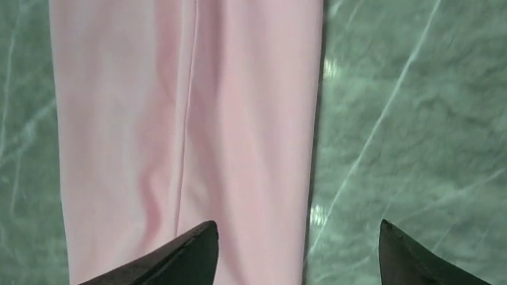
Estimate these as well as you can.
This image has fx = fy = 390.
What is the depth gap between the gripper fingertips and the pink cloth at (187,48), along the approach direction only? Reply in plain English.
The forward offset of the pink cloth at (187,48) from the gripper's fingertips along the gripper's pointing direction is 16 cm.
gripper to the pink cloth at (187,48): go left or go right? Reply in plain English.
To center on the pink cloth at (187,48), the arm must translate left.
